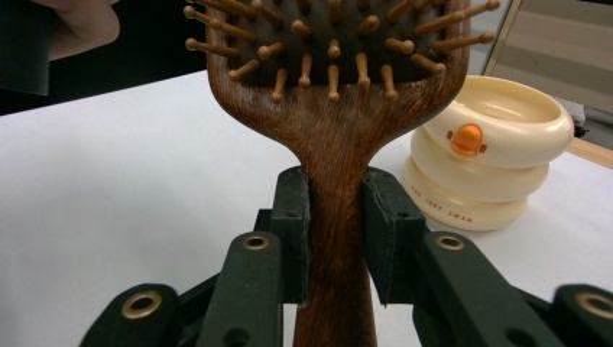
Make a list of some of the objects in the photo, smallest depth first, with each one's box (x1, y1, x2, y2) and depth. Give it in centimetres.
- cream ring-shaped container: [424, 75, 574, 168]; 20.2 cm
- cream ring-shaped container: [411, 127, 548, 202]; 22.6 cm
- cream ring-shaped container: [402, 156, 526, 231]; 24.5 cm

